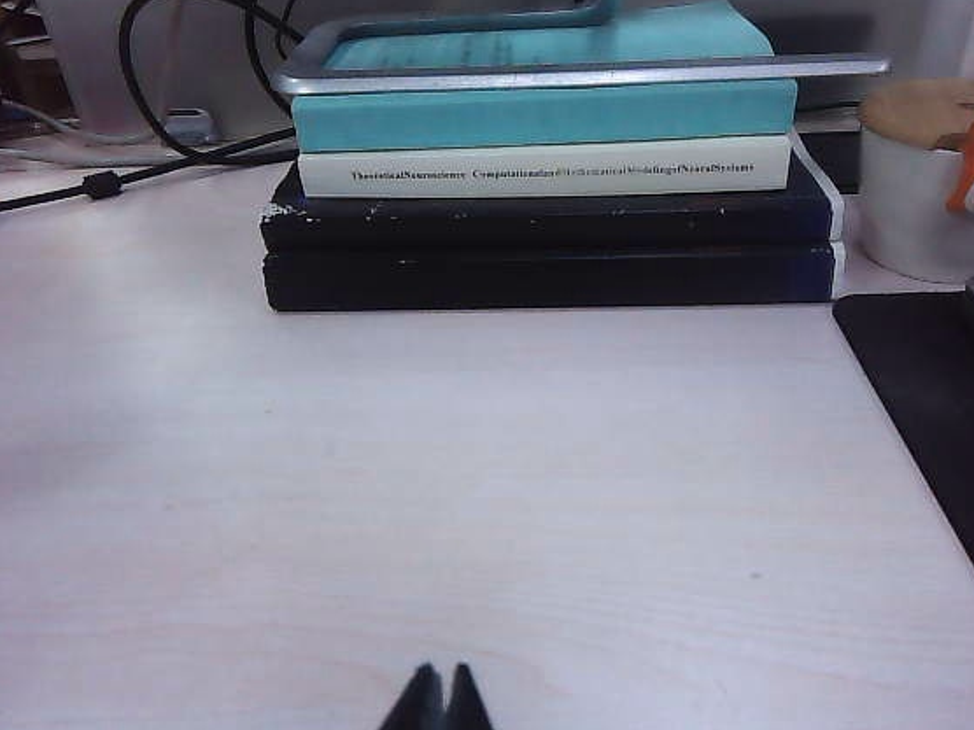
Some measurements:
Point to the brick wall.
The camera can't see the brick wall from here.
Locate the white mug and estimate the distance from the camera (mm).
(x=950, y=179), 380 millimetres
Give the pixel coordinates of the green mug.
This image doesn't seem to have a green mug in it.
